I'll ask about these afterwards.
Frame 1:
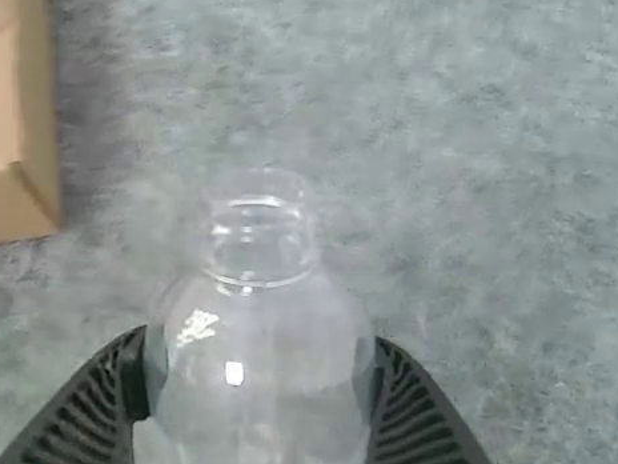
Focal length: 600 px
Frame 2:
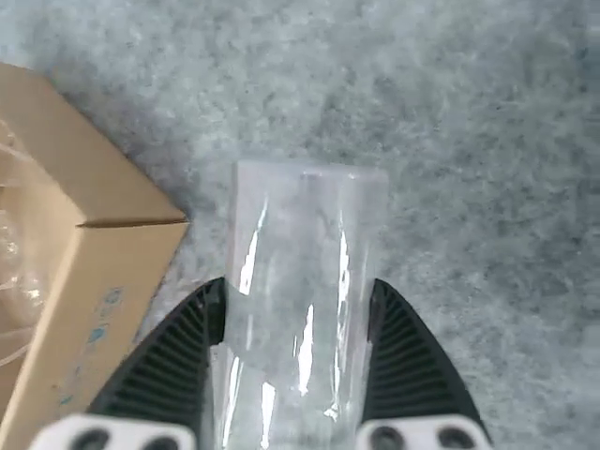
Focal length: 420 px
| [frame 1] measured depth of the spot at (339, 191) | 23.5 centimetres |
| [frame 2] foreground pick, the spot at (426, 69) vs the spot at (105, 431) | the spot at (105, 431) |
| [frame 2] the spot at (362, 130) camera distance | 14.7 centimetres |
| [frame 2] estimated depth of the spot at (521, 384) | 13.0 centimetres |
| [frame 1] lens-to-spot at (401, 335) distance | 21.7 centimetres |
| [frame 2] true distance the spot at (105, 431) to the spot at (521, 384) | 11.8 centimetres |
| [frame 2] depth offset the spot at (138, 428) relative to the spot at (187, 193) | -12.5 centimetres |
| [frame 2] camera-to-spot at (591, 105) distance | 11.2 centimetres |
